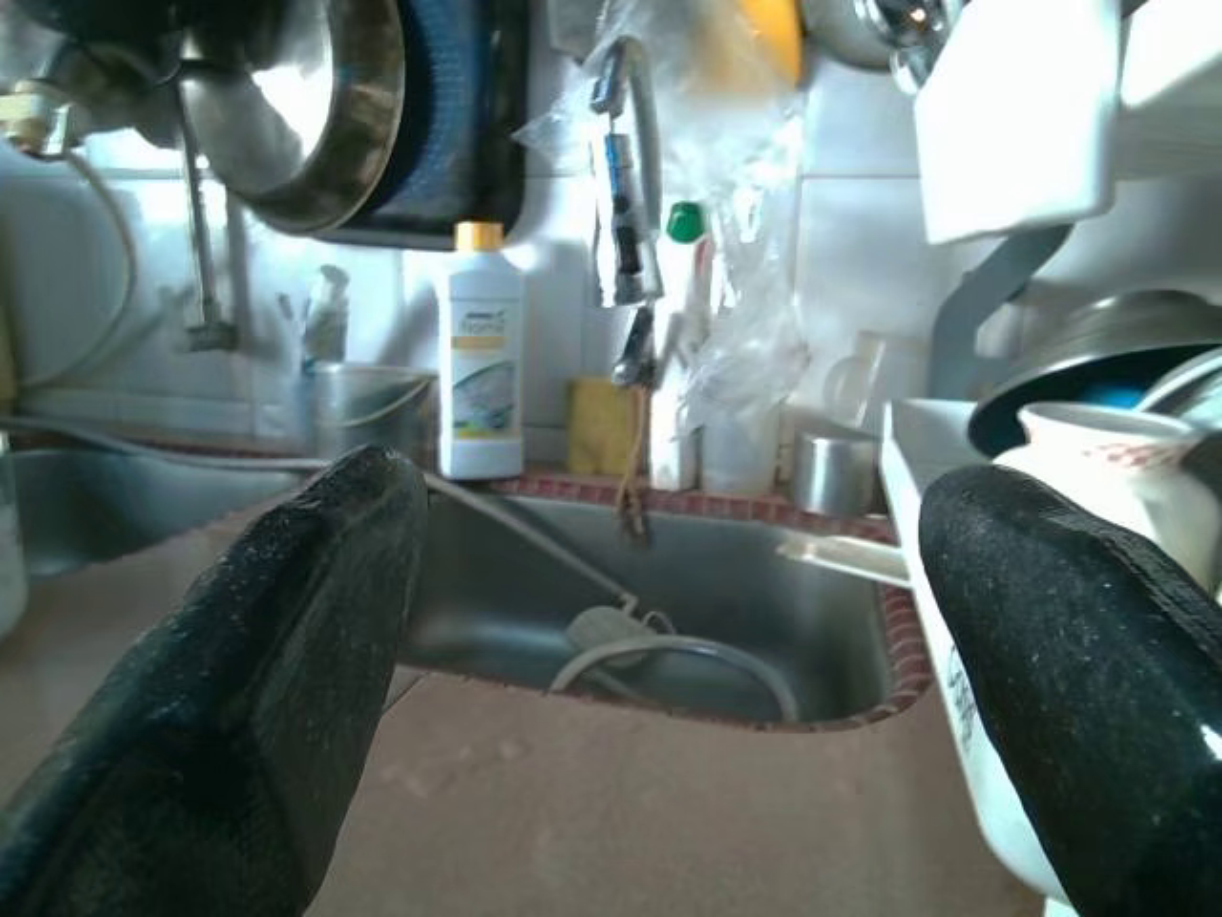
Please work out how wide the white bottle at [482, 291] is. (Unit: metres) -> Approximately 0.071 metres.
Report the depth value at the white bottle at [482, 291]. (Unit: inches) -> Approximately 25.9 inches.
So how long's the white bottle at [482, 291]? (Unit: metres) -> Approximately 0.223 metres.
